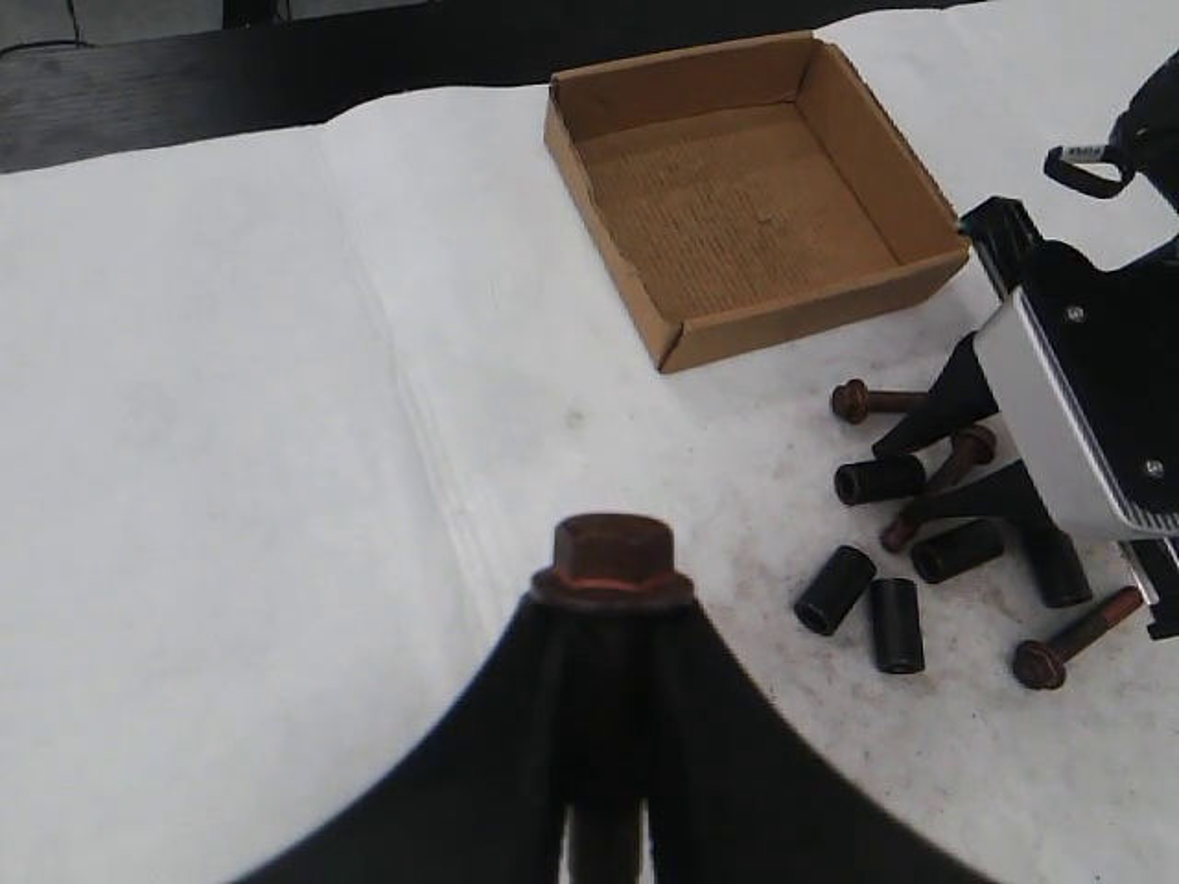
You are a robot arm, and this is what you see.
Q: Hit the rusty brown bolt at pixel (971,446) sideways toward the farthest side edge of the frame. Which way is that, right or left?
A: Left
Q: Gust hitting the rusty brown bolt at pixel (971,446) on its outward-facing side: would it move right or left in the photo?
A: Left
